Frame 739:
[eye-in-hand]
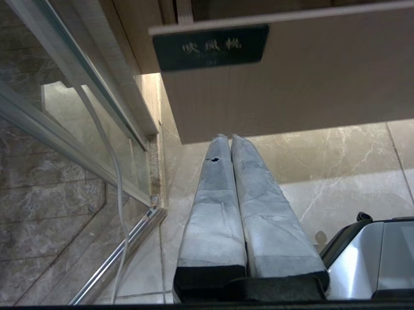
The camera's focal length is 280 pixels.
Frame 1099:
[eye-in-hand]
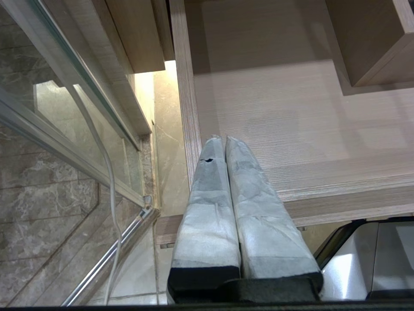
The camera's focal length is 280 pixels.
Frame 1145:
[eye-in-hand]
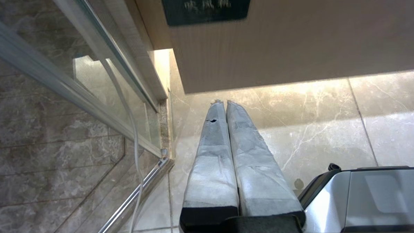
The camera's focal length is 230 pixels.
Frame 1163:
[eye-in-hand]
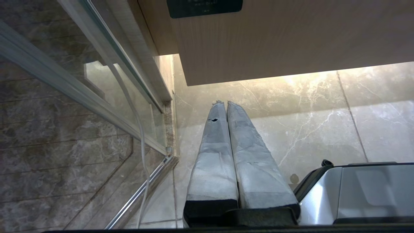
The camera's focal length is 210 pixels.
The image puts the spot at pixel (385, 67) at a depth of 65.4 cm.
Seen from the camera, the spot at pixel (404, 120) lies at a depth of 59.8 cm.
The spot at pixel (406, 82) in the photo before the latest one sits 64.4 cm from the camera.
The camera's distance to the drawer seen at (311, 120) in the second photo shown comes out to 37.2 cm.
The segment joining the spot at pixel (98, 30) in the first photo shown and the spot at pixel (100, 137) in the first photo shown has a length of 11.8 cm.
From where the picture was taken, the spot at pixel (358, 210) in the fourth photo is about 32.8 cm away.
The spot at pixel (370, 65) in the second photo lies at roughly 35.1 cm from the camera.
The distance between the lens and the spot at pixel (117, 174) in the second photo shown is 38.2 cm.
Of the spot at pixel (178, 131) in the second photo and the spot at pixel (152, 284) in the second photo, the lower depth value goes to the spot at pixel (152, 284) in the second photo.
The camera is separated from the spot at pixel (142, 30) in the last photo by 33.4 cm.
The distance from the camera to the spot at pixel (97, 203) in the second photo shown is 54.1 cm.
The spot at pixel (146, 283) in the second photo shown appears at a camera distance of 51.5 cm.
